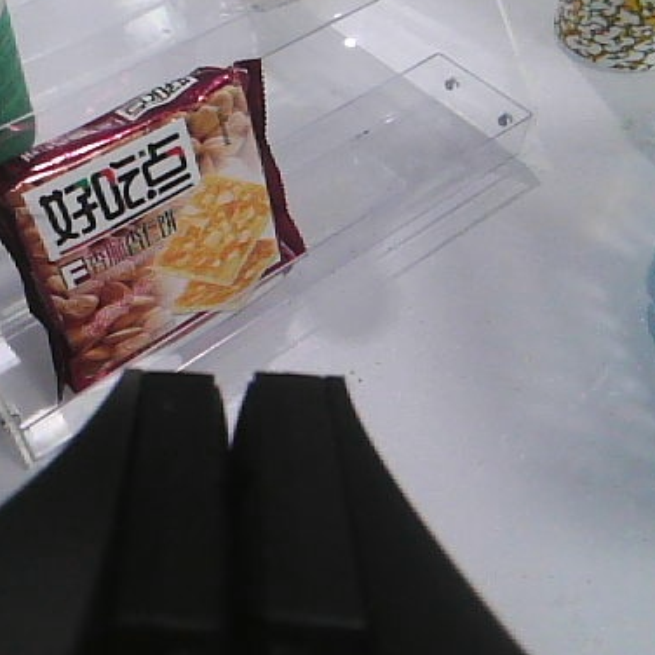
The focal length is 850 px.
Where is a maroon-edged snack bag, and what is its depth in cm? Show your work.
Position in the image: (141, 225)
Edges: (25, 284), (274, 162)
Span in pixels = sqrt((274 - 25)^2 + (284 - 162)^2) = 277 px
True span: about 13.6 cm
Distance from the camera = focal length * true span / span in pixels = 850 * 13.6 / 277 = 41.7 cm
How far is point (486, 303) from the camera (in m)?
0.461
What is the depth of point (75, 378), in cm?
40.3
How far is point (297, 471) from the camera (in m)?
0.092
